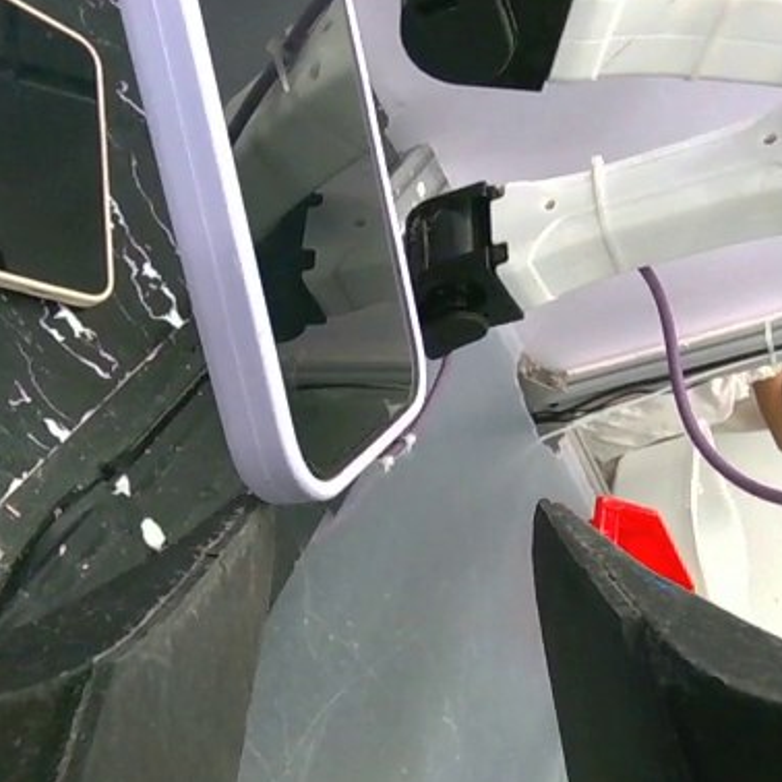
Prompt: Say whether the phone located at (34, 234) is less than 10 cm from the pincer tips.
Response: Nope

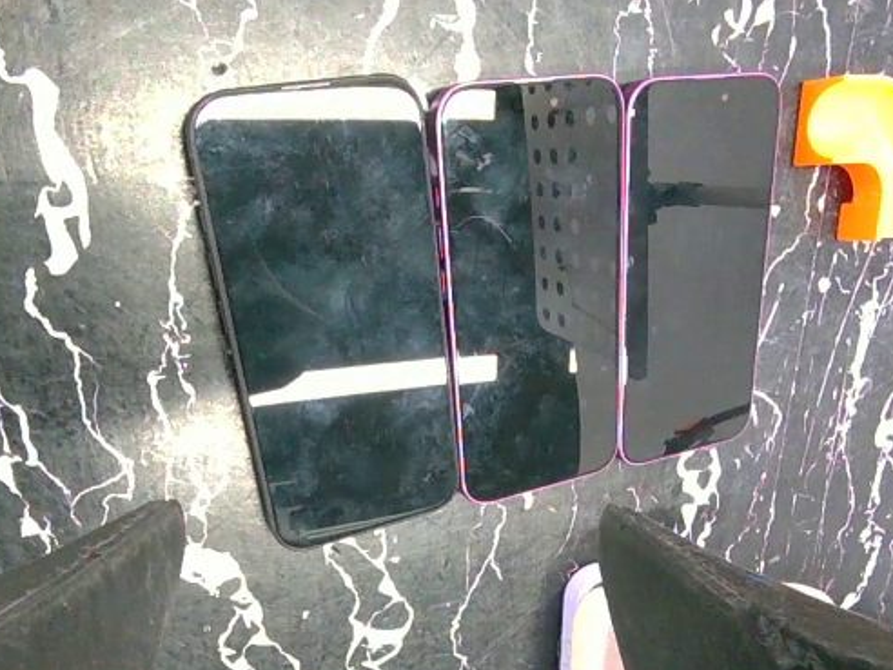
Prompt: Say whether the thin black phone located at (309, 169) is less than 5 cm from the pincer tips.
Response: Nope

